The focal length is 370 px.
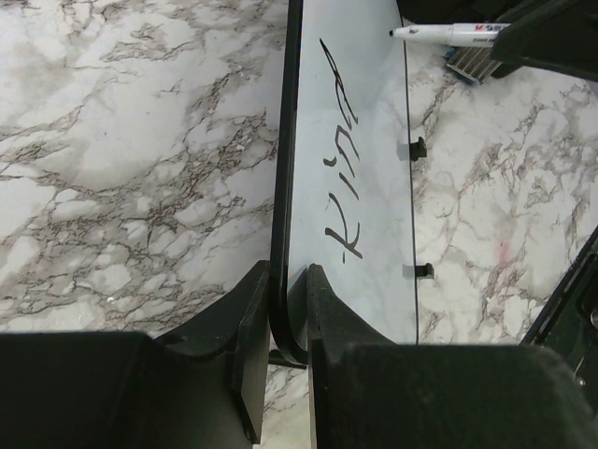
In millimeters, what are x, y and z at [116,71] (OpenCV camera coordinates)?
(-178, -151, 348)

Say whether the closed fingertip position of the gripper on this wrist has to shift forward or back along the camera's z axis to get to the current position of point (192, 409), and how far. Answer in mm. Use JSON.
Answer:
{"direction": "back", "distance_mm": 96}

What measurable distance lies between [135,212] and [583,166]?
0.69 meters

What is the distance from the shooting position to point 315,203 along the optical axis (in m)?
0.17

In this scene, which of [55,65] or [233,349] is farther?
[55,65]

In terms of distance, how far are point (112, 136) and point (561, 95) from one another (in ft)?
2.30

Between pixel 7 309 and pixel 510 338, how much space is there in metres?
0.54

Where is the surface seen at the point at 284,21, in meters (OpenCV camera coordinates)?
(-0.020, -0.248, 0.436)

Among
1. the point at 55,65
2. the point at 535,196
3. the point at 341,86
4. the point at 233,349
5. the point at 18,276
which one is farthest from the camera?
the point at 535,196

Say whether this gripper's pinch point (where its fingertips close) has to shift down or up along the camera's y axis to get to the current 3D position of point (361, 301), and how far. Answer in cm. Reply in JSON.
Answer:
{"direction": "down", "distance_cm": 2.4}

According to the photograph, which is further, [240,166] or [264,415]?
[240,166]

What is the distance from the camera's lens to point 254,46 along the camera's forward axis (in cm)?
41.3

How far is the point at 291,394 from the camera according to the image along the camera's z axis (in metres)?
0.35

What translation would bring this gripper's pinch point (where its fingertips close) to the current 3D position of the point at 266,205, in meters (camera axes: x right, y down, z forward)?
(-0.029, -0.043, 0.228)

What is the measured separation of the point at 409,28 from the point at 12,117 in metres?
0.33

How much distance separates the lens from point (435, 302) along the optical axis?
0.43m

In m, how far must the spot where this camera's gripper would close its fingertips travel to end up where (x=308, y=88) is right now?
0.09

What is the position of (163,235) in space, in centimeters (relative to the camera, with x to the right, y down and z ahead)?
(-12.6, 0.6, 33.4)

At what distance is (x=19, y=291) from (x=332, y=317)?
0.990 feet

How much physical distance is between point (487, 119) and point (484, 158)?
6.7 centimetres

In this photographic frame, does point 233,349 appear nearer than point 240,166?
Yes

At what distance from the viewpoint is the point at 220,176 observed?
0.37 meters

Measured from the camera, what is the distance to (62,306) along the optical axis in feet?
0.96

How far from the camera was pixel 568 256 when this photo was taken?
542 millimetres

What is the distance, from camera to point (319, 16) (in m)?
0.20

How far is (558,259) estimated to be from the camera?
0.53m

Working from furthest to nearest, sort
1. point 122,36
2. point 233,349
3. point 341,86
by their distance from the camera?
point 122,36
point 341,86
point 233,349
